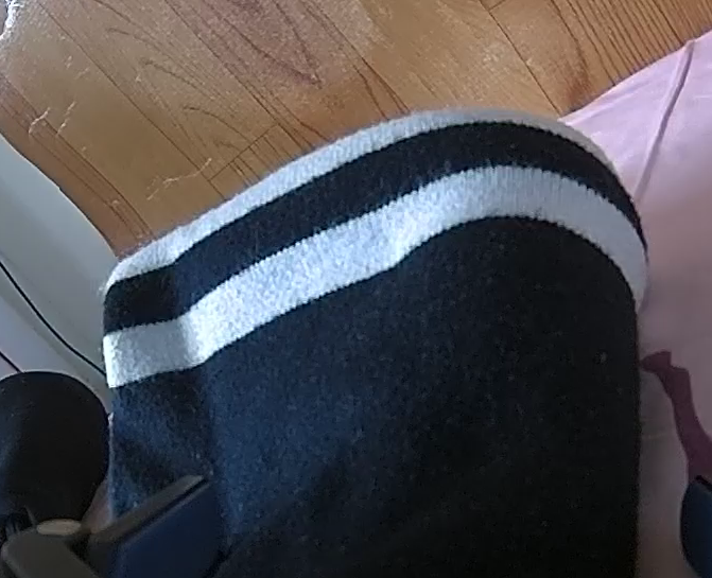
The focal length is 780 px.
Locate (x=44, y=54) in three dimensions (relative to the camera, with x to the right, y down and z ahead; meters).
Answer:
(-0.253, -0.186, 0.573)

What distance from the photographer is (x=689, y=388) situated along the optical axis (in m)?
0.175

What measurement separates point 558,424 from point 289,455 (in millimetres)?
62

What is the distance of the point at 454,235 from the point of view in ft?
0.552

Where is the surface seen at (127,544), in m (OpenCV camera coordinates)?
(-0.033, 0.036, 0.103)

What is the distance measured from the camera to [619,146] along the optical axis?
1.082 ft

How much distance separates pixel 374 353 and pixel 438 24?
334 mm

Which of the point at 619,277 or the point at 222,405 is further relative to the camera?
the point at 222,405

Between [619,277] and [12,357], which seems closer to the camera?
[619,277]

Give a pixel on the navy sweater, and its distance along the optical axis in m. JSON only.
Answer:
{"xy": [401, 425], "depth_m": 0.163}

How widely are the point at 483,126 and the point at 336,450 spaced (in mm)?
80

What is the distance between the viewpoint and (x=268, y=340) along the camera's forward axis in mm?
189

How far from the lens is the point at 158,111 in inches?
22.62

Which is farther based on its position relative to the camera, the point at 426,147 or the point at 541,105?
the point at 541,105

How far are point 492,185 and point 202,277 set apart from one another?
0.276 ft

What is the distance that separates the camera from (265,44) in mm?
507

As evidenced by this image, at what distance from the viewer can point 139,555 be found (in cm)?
10.5

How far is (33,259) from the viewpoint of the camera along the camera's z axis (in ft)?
2.419
